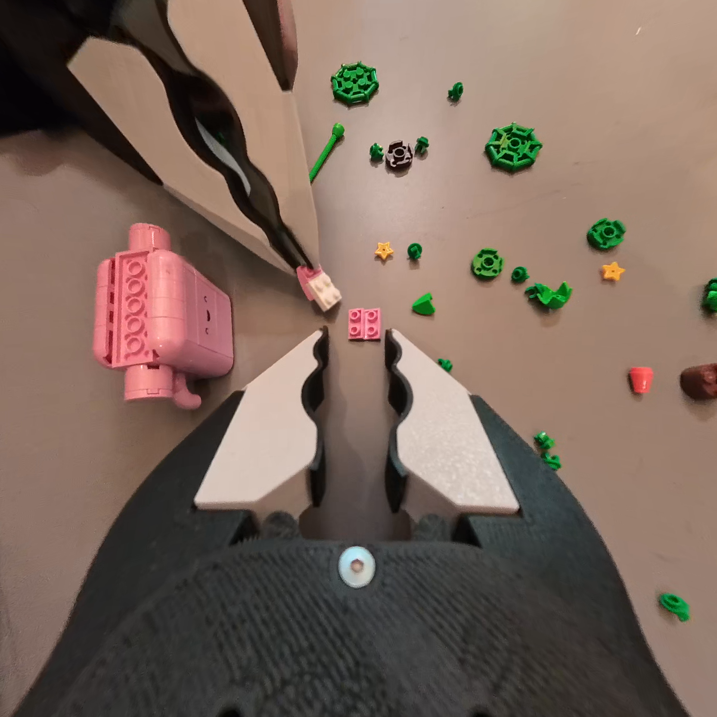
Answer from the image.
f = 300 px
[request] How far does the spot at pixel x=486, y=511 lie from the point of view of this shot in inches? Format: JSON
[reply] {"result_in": 2.5}
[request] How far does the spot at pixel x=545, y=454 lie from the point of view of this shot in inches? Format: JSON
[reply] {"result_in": 5.4}
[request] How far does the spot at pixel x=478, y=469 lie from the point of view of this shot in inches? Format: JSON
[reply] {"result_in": 2.8}
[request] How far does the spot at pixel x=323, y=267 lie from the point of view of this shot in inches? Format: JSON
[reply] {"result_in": 6.6}
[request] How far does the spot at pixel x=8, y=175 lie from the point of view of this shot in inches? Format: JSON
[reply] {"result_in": 7.6}
